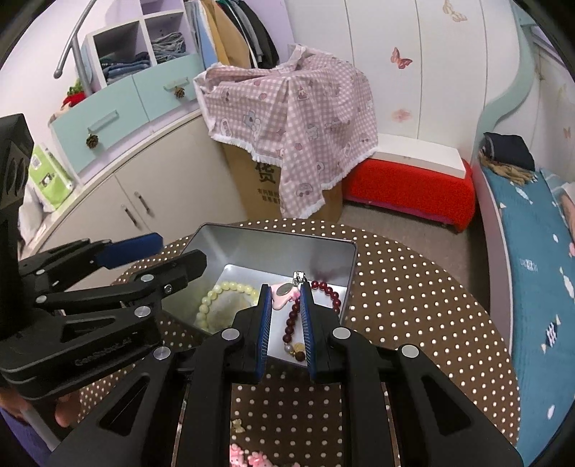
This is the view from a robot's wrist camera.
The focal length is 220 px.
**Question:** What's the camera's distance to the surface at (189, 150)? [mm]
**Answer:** Roughly 832 millimeters.

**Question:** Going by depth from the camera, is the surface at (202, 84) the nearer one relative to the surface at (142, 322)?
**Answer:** no

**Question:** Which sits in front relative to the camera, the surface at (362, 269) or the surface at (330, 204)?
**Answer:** The surface at (362, 269), I think.

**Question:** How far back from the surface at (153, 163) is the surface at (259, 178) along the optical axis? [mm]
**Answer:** My estimate is 287 millimeters.

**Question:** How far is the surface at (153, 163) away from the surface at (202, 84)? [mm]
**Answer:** That's roughly 404 millimeters.

